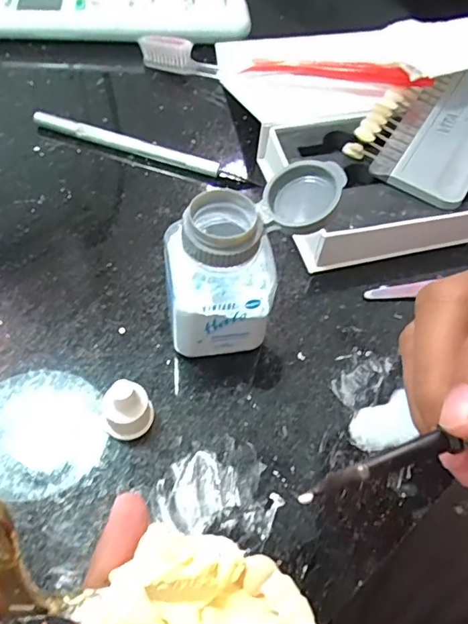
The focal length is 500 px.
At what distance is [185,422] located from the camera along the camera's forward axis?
0.206 metres

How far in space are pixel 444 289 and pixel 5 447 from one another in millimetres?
169

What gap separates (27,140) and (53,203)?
5.5cm

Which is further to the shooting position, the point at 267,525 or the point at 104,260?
the point at 104,260

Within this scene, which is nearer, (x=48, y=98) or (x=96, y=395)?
(x=96, y=395)

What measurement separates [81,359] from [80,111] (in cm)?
17.6

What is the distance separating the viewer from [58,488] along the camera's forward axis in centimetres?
18.8

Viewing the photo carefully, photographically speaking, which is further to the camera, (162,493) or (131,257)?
(131,257)

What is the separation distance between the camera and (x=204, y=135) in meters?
0.309

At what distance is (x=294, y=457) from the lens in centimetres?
20.1

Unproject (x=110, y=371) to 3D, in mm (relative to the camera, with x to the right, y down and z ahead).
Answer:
(-53, 26, 216)

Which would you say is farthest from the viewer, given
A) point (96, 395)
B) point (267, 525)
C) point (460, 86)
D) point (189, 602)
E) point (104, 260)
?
point (460, 86)

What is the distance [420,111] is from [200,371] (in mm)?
203

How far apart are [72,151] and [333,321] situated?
0.588 ft

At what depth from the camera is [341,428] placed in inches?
8.25

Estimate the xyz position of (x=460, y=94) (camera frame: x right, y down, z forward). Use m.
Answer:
(0.131, -0.126, 0.291)

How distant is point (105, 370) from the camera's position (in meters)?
0.216

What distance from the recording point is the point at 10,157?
0.284 meters

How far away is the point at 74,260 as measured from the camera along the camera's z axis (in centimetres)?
24.7

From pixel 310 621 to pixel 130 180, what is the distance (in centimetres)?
23.1

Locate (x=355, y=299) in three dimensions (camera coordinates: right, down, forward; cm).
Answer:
(6.0, -0.6, 24.7)

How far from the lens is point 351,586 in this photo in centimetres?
17.7

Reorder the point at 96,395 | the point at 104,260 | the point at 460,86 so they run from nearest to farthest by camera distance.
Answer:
the point at 96,395, the point at 104,260, the point at 460,86
